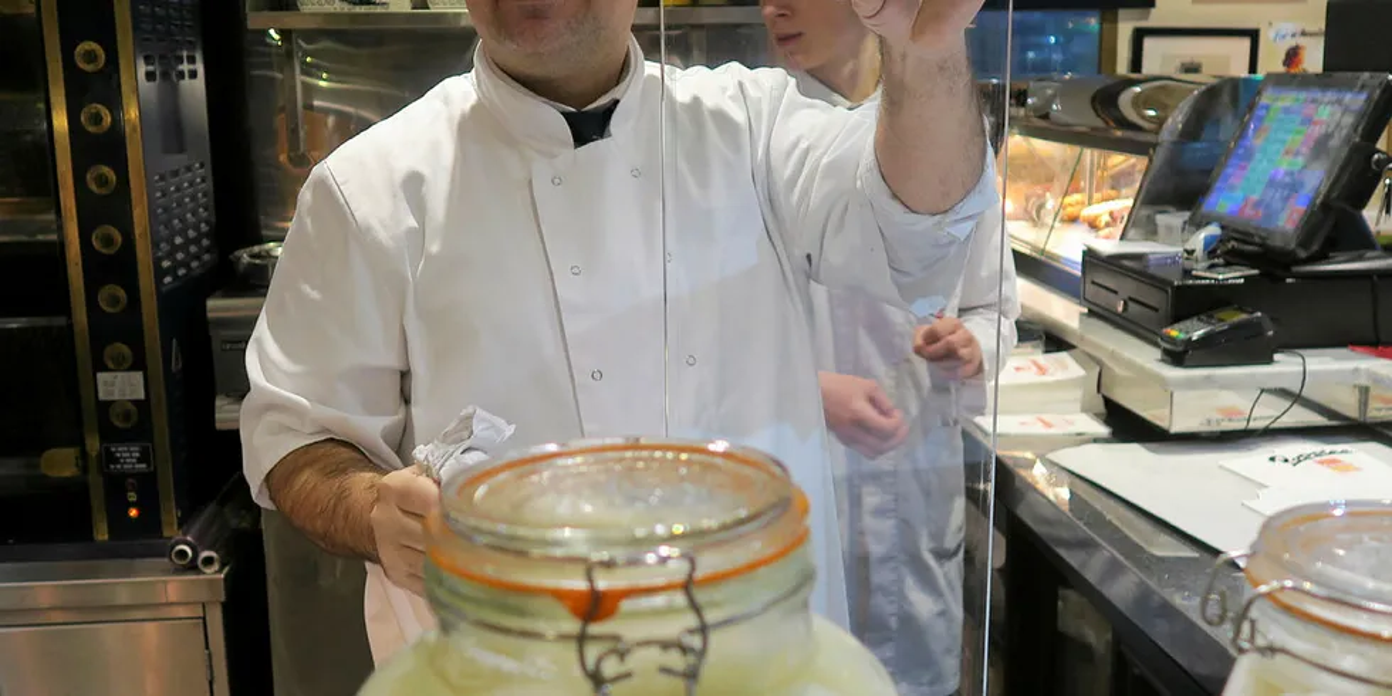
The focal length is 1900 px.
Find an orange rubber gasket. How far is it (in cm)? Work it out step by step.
Position in the image: (618, 594)
Edges: (431, 560), (806, 529)
Apparent span = sqrt((806 - 431)^2 + (560 - 529)^2) = 376 px
Physical span ≈ 11.3 cm
Distance = focal length * physical span / apparent span = 1900 * 11.3 / 376 = 57.1 cm
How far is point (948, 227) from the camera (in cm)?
81.7
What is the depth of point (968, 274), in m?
0.828
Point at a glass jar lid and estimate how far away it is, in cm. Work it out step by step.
Position in the image: (615, 519)
Edges: (428, 530), (806, 507)
Apparent span = sqrt((806 - 428)^2 + (530 - 507)^2) = 379 px
Physical span ≈ 11.7 cm
Distance = focal length * physical span / apparent span = 1900 * 11.7 / 379 = 58.7 cm
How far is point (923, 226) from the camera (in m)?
0.817
